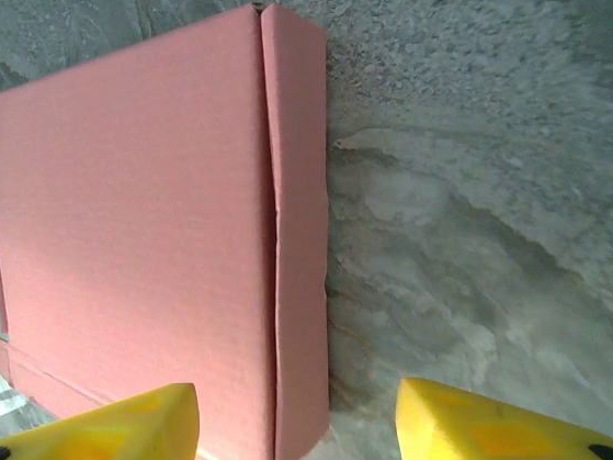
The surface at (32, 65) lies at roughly 23.5 cm from the camera.
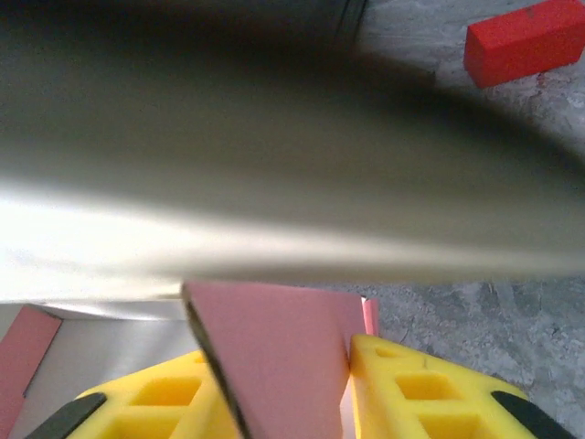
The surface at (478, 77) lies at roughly 22.8 cm from the camera.
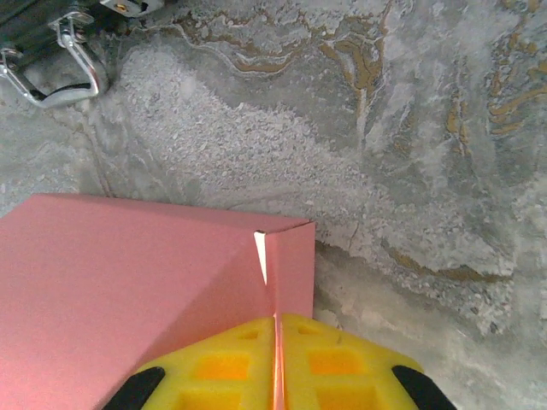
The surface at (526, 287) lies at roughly 9.8 cm from the camera.
